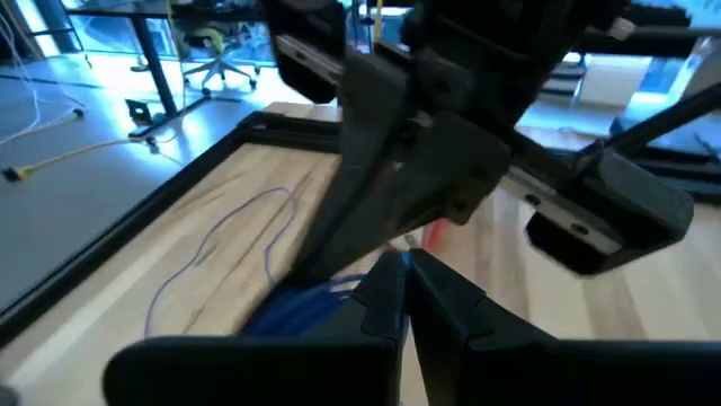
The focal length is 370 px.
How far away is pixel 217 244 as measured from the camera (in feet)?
1.376

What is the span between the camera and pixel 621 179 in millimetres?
119

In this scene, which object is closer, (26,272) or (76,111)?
(26,272)

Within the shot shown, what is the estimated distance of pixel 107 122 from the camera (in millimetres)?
2647

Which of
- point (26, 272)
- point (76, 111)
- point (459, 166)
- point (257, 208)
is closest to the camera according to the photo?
point (459, 166)

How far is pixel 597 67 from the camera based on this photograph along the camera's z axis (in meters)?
2.447

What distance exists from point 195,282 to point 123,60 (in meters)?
4.033

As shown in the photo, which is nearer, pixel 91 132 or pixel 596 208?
pixel 596 208

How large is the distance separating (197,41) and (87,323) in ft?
9.953

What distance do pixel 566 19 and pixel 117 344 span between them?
15.41 inches

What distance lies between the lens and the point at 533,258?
388mm

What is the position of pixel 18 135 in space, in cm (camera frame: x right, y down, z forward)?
(-237.6, -48.5, 248.4)

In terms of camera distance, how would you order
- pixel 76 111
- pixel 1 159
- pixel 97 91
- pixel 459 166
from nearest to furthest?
1. pixel 459 166
2. pixel 1 159
3. pixel 76 111
4. pixel 97 91

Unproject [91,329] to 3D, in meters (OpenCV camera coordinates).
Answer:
(-0.249, 0.113, 0.331)

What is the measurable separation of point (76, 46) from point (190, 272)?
437.4cm

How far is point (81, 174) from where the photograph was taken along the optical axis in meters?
2.076

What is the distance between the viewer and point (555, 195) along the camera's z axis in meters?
0.141

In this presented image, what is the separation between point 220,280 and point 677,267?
0.473m

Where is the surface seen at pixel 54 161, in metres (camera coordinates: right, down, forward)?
(-1.881, -0.271, 2.193)

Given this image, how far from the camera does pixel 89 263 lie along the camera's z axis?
1.262 feet

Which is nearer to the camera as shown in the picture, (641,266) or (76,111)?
(641,266)

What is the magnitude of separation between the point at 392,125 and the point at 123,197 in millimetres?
2162

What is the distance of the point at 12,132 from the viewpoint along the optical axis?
2511mm
